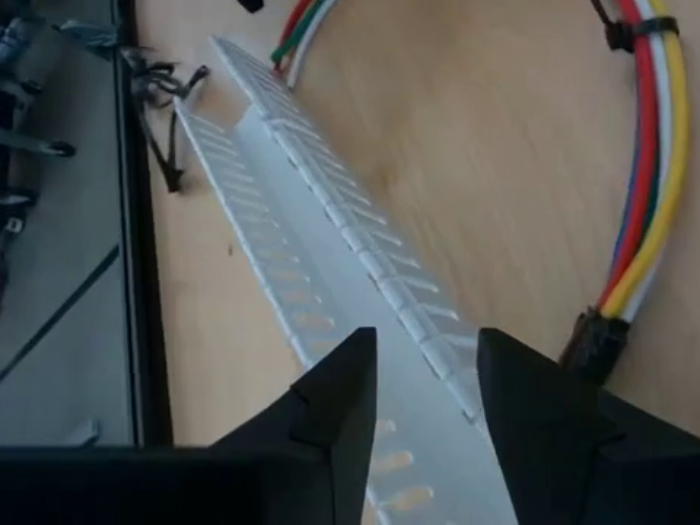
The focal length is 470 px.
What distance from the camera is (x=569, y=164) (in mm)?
169

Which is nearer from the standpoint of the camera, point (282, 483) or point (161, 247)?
point (282, 483)

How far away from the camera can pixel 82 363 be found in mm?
2339

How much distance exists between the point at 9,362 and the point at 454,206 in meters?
3.617

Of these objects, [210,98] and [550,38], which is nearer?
[550,38]

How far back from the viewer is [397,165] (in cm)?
22.8

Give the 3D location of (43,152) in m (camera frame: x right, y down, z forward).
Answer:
(-1.866, -0.673, 3.040)

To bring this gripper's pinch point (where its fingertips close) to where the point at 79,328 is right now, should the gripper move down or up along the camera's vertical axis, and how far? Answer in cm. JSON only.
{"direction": "down", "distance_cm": 30.9}

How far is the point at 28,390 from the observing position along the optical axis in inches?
109.32

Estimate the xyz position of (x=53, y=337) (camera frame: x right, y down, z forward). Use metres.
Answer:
(-1.587, 0.404, 2.662)

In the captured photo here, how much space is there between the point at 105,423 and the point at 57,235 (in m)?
1.363

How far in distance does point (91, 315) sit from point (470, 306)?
255.6cm

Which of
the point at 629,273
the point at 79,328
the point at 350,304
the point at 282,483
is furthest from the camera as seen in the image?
the point at 79,328

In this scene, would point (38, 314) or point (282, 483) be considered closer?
point (282, 483)

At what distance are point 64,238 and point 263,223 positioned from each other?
2.991m

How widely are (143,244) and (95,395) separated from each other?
2.132 m

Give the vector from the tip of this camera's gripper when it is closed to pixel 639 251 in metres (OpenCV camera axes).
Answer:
(0.070, -0.023, 0.031)

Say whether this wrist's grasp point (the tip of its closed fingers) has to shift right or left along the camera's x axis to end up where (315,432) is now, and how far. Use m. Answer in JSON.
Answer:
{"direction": "left", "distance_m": 0.024}

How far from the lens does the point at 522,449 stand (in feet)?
0.259

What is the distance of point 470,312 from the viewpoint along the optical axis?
0.609 ft

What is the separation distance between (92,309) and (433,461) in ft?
8.358

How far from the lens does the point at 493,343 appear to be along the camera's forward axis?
94 millimetres

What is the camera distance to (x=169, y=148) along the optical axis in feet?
1.259

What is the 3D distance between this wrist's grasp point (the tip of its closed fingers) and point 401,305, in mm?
48

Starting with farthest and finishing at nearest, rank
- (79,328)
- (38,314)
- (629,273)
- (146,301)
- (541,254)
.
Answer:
(38,314) > (79,328) > (146,301) > (541,254) > (629,273)

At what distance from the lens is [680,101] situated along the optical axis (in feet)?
0.463

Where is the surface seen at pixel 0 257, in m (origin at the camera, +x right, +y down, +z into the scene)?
(-2.500, -0.036, 3.596)
